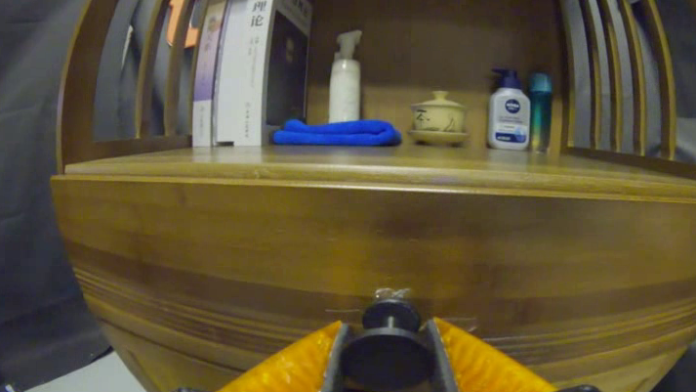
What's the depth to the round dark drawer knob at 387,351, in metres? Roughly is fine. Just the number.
0.10

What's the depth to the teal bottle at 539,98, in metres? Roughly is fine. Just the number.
0.39

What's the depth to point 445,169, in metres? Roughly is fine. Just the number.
0.13

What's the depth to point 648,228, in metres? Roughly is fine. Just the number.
0.11

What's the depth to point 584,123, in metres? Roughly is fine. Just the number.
0.35

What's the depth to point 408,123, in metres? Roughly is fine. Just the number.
0.47

